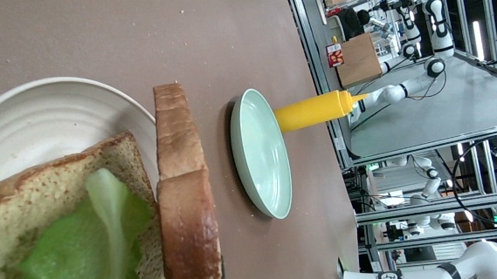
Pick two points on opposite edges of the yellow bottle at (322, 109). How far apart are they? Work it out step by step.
True size ≈ 4.5 cm
Opposite edges: (318, 96), (326, 120)
Size in the image = √((326 − 318)² + (120 − 96)²) = 25 px
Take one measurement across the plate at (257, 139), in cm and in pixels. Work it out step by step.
True size ≈ 19.2 cm
Opposite edges: (244, 92), (275, 217)
Size in the image = √((275 − 244)² + (217 − 92)²) = 129 px
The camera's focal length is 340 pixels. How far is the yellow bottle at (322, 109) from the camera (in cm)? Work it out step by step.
Distance from the camera = focal length × true size ÷ size in the image = 340 × 4.5 ÷ 25 = 61.2 cm
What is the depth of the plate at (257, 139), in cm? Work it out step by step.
Distance from the camera = focal length × true size ÷ size in the image = 340 × 19.2 ÷ 129 = 50.6 cm
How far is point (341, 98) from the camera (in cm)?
58.5
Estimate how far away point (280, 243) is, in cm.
54.6
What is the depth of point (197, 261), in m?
0.112
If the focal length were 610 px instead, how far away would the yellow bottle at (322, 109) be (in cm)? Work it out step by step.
Distance from the camera = focal length × true size ÷ size in the image = 610 × 4.5 ÷ 25 = 109.8 cm
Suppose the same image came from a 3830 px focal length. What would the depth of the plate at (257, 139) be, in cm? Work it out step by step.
Distance from the camera = focal length × true size ÷ size in the image = 3830 × 19.2 ÷ 129 = 570.0 cm
